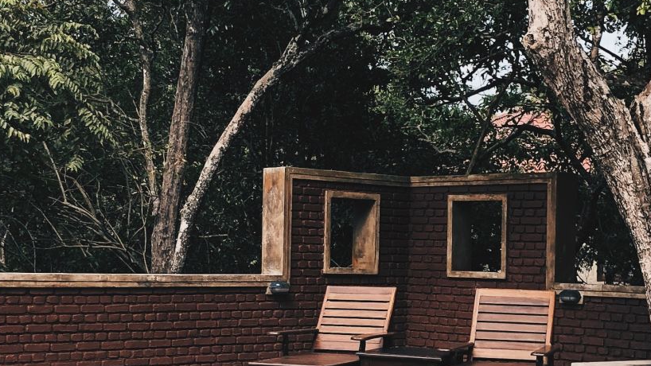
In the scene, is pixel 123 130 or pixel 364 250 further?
pixel 123 130

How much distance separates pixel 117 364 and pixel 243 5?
8.75 metres

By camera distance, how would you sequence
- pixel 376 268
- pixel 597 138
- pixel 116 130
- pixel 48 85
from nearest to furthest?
pixel 597 138 < pixel 376 268 < pixel 48 85 < pixel 116 130

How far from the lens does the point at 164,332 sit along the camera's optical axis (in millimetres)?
11450

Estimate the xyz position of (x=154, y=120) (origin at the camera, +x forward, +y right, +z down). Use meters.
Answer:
(19.88, -2.65, -0.97)

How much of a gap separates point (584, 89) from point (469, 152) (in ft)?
24.4

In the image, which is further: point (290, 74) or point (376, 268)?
point (290, 74)

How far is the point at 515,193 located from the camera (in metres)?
12.3

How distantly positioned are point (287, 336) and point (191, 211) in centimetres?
718

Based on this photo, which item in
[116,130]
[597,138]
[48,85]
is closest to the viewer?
[597,138]

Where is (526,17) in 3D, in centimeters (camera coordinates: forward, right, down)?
(1348, 210, -173)

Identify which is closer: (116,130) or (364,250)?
(364,250)

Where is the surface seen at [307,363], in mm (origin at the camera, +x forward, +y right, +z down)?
(9722, -136, 1355)

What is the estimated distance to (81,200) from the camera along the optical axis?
19.8 m

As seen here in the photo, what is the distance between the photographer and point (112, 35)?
64.7 ft

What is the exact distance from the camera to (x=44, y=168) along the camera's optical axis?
19178 mm

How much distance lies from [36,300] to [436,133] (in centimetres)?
766

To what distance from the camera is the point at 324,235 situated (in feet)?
41.4

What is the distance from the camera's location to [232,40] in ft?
62.7

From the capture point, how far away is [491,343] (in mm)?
10145

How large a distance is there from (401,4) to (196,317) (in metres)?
4.50

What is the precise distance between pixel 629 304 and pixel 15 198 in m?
11.0

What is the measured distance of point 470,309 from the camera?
12588 mm
